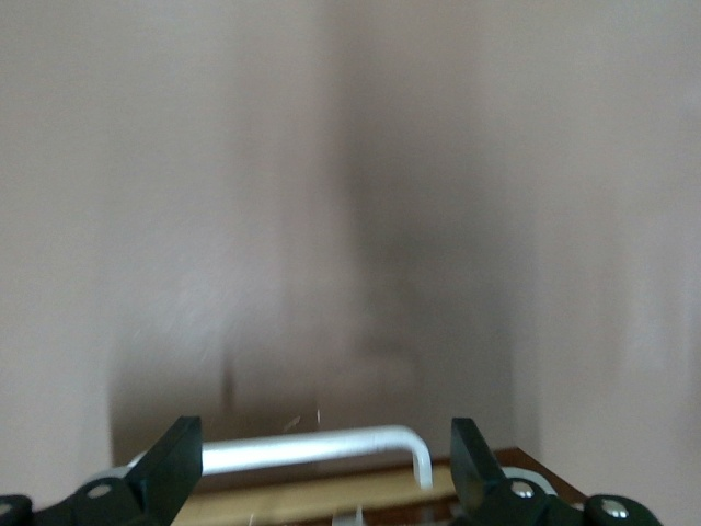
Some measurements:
Measured in the wrist cam image, the handle seen at (318, 449)'s vertical distance from the end effector's aim line is 43 millimetres down.
The left-right offset of the handle seen at (318, 449) with respect to the end effector is 9 millimetres left.
The axial distance from the jaws to the handle seen at (318, 449) is 64 millimetres.
